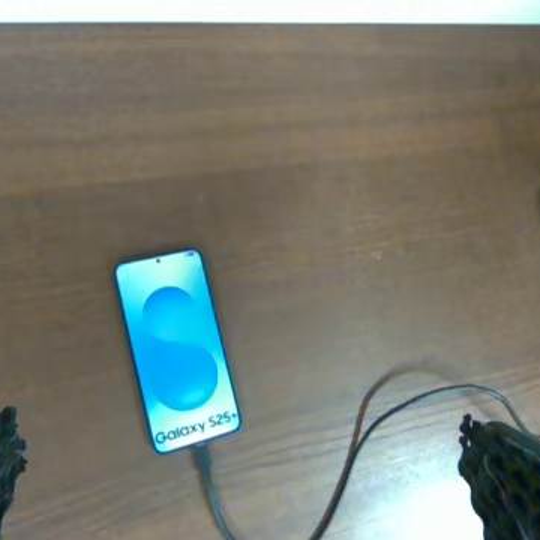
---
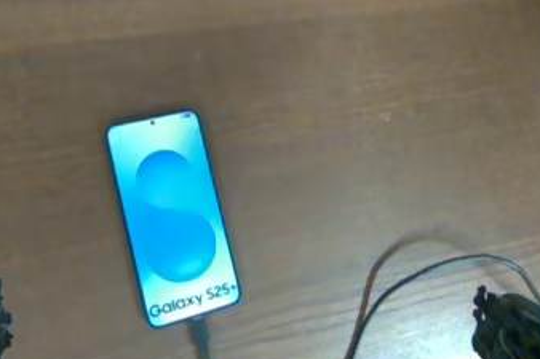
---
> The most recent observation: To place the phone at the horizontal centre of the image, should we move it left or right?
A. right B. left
A
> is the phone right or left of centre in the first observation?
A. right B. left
B
